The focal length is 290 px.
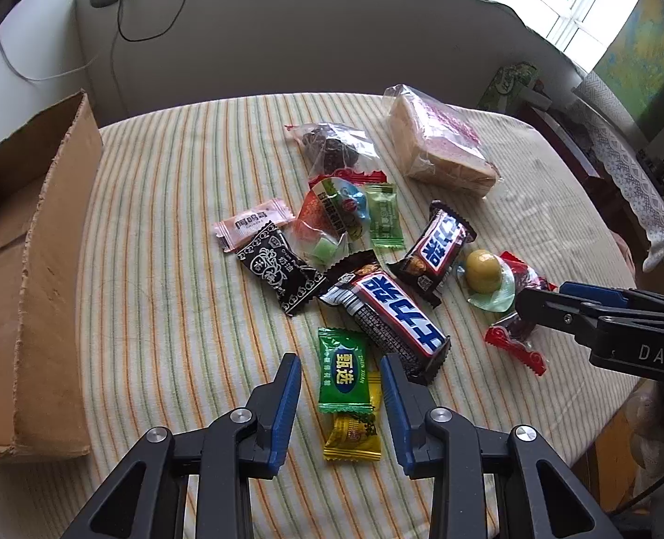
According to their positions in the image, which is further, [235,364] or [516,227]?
[516,227]

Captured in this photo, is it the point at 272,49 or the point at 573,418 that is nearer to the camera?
the point at 573,418

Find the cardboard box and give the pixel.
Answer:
(24,276)

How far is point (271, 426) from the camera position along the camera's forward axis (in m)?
0.072

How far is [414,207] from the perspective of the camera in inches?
8.04

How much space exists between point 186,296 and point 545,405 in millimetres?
242

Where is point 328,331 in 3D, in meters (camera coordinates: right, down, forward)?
(-0.002, 0.031, 0.144)

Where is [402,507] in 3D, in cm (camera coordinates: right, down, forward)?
(3.5, 12.0, 10.6)

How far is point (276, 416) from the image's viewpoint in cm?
7.6

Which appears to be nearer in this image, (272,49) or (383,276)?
(383,276)

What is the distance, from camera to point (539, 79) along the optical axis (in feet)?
1.912

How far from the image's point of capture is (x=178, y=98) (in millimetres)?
498

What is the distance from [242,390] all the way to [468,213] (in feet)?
0.676

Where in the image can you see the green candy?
(343, 372)

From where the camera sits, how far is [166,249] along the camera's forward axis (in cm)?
15.2

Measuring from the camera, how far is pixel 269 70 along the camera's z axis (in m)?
0.524

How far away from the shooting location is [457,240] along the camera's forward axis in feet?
0.562

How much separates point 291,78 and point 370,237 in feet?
1.915

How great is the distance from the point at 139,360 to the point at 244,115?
0.691ft
